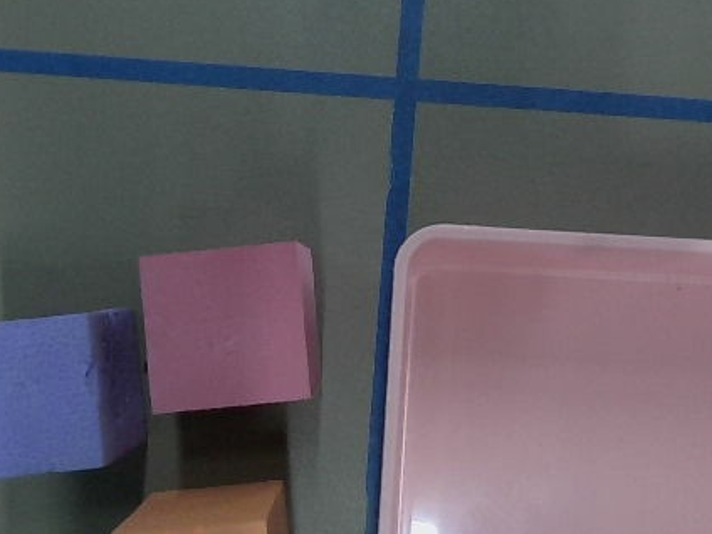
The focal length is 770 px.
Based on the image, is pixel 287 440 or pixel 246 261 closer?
pixel 246 261

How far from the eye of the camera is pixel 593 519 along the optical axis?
1.127 ft

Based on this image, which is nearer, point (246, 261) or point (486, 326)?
point (246, 261)

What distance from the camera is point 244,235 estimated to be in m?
0.352

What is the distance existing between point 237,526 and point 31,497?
12.3 centimetres

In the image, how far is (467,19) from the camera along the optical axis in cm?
35.3

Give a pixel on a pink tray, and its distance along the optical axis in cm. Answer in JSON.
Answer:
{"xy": [649, 467], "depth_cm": 34.4}

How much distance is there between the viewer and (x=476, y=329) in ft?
1.137

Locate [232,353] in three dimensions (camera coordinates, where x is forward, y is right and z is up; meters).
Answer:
(0.292, -0.046, -0.033)

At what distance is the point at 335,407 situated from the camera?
350mm

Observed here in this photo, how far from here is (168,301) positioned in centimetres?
29.3

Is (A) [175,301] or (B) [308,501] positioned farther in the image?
(B) [308,501]

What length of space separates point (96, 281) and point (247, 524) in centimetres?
13.6

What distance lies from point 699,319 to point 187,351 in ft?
0.739

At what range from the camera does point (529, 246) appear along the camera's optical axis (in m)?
0.261

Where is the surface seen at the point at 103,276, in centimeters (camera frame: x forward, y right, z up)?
(35.3, -11.4, -0.4)

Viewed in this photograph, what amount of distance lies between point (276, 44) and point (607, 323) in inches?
7.67

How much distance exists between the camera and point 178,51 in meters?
0.354
